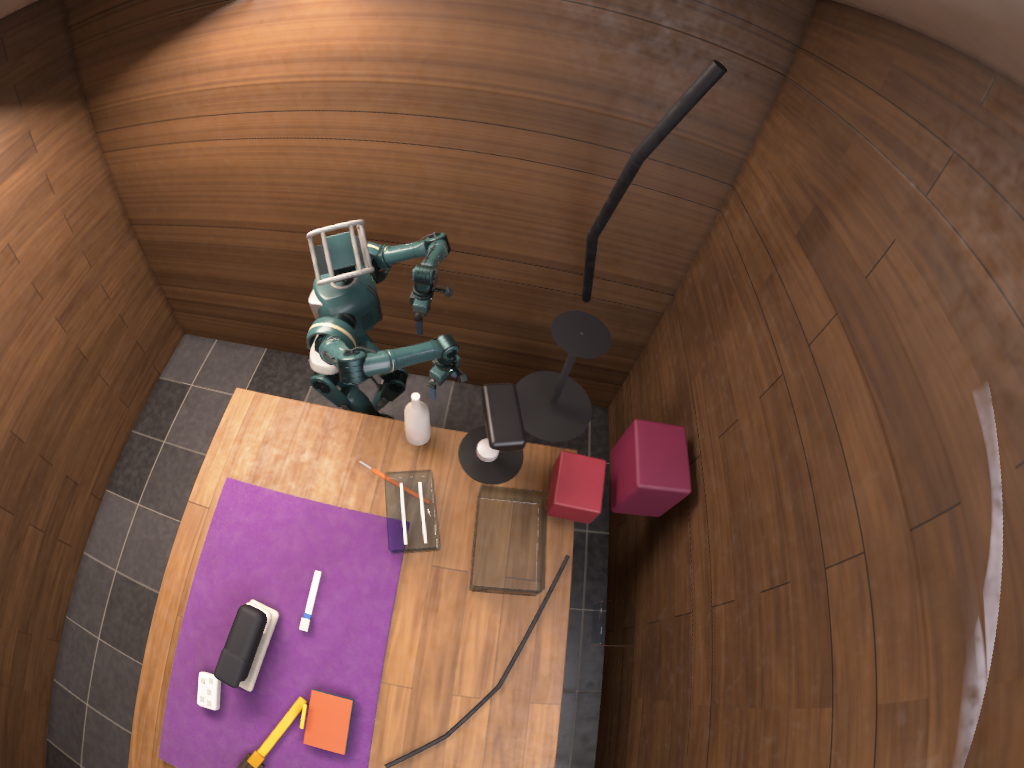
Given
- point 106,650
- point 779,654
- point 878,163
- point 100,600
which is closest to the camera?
point 878,163

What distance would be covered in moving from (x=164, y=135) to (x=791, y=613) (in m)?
3.002

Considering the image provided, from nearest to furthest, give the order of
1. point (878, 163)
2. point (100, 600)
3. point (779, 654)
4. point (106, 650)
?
point (878, 163) < point (779, 654) < point (106, 650) < point (100, 600)

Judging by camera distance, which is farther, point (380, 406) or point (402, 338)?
point (402, 338)

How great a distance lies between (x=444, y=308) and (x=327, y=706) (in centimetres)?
189.1

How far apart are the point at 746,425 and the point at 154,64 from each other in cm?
277.6

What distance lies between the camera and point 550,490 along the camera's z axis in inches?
63.91

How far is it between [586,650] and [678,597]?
2.735 feet

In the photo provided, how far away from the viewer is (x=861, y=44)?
0.676 meters

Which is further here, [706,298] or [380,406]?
[380,406]

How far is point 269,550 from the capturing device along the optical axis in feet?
4.391

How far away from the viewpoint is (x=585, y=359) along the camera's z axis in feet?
8.193

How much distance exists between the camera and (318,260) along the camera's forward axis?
1.370m

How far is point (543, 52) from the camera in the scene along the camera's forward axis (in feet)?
3.917

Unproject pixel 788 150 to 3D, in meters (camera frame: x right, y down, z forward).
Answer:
(0.909, -0.767, 1.108)

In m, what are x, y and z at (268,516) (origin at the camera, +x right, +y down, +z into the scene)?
(-0.899, 0.489, 1.408)

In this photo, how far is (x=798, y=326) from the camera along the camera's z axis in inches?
41.54

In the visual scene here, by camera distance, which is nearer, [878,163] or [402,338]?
[878,163]

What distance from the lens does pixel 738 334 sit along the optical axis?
1.391m

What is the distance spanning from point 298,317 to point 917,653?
2979 millimetres

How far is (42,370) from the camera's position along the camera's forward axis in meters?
1.350

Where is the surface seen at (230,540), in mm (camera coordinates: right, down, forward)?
(-1036, 576, 1323)

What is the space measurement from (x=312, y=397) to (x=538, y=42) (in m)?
2.303
